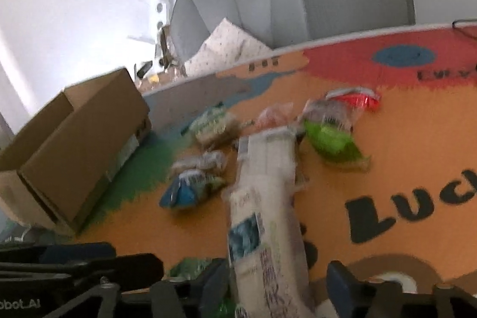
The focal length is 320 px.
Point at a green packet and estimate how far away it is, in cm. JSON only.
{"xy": [334, 145], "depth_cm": 24.5}
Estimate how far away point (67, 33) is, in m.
1.709
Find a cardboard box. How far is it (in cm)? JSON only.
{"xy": [48, 180], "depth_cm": 25.8}
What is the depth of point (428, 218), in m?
0.205
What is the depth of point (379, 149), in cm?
27.1
